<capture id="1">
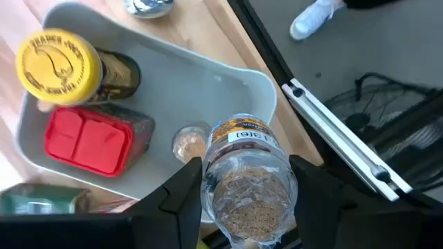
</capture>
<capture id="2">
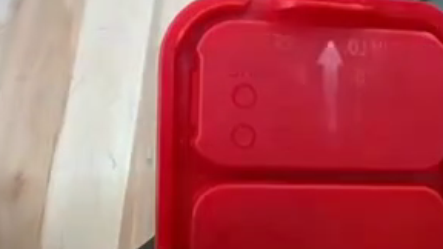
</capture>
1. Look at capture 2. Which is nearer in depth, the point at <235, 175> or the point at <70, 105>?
point at <235, 175>
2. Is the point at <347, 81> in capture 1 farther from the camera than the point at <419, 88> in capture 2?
yes
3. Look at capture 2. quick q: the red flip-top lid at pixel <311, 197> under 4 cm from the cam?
no
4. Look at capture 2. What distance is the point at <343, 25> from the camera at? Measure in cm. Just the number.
7.3
